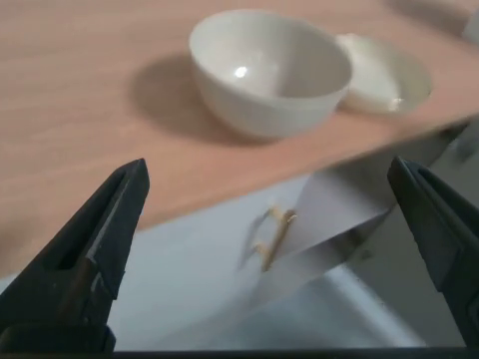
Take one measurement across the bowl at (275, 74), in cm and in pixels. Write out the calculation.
Real size ~ 15.0 cm
Edge pixels: (195, 74), (351, 74)
Size in pixels = 351 - 195 = 156 px
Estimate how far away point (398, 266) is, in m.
0.847
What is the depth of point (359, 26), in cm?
57.4
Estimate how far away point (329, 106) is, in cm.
27.9
